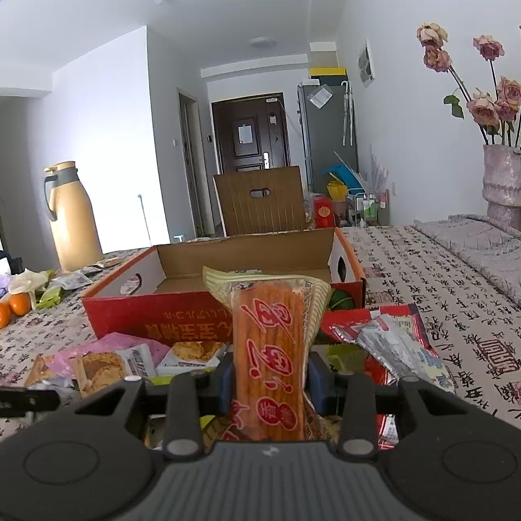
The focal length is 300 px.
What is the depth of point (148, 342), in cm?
28.8
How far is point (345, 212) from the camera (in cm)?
221.2
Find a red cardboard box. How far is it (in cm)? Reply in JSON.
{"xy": [156, 297], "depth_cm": 29.5}
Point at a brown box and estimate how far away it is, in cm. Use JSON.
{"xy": [261, 201], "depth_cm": 129.0}
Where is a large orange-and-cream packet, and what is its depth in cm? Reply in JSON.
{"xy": [274, 353], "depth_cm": 12.0}
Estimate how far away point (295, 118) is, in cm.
417.5
